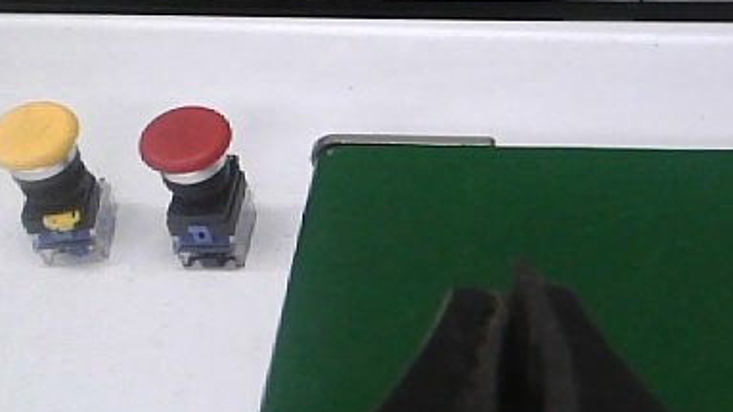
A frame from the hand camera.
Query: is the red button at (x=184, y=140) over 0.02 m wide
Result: Yes
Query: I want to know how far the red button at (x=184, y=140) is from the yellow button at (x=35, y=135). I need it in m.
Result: Roughly 0.064 m
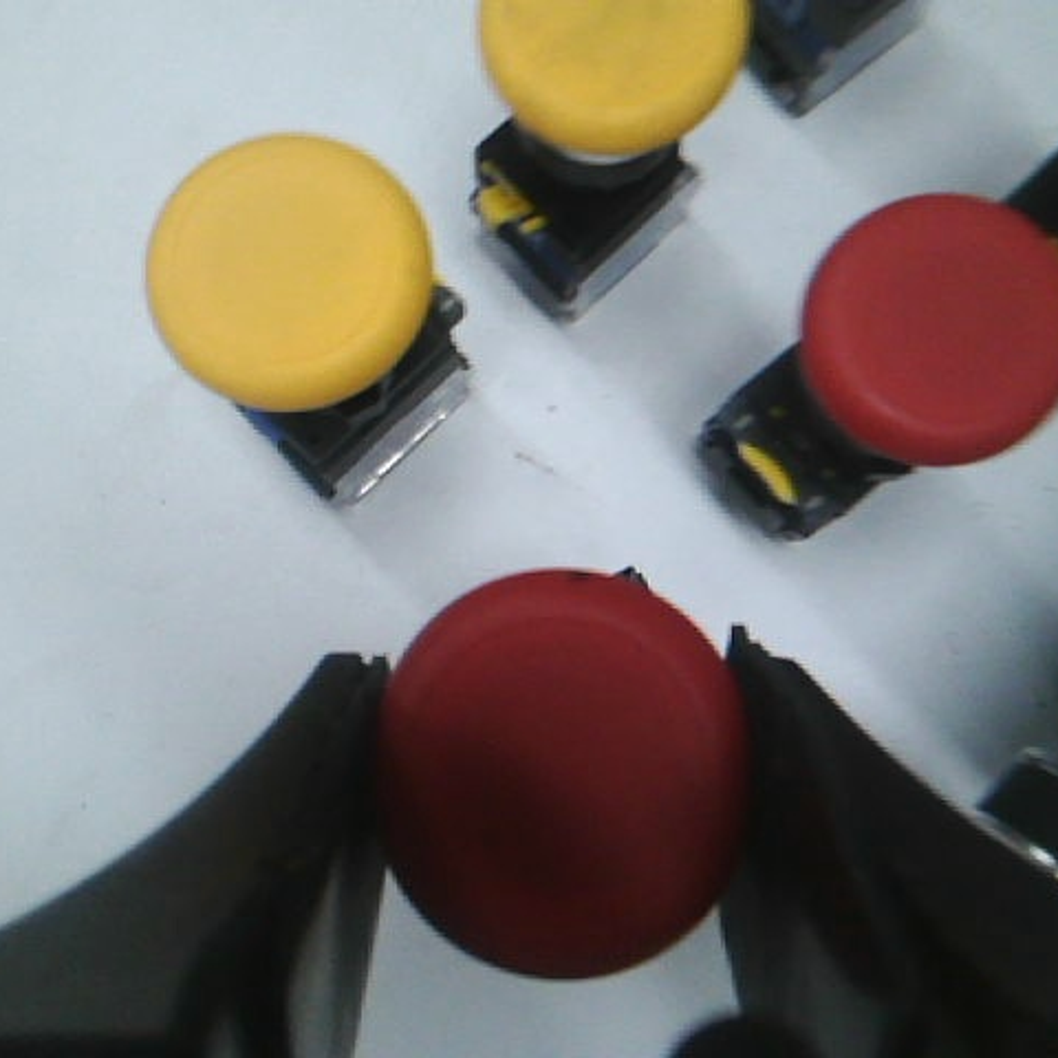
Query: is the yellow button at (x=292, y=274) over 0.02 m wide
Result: Yes
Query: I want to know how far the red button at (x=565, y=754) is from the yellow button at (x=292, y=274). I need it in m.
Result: Roughly 0.076 m
